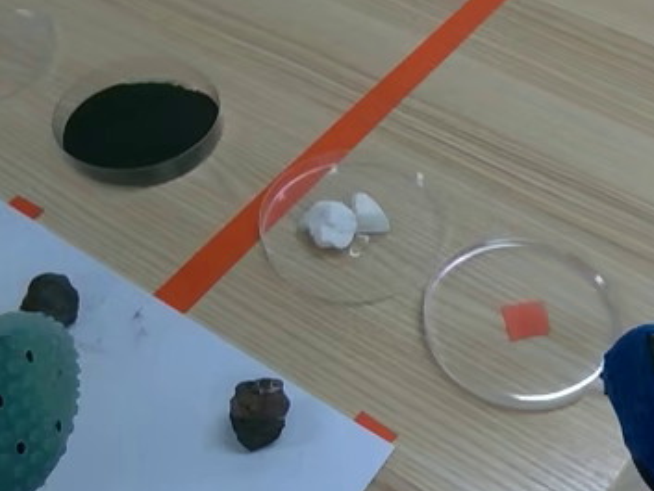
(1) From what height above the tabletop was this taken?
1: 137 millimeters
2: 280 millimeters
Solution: 2
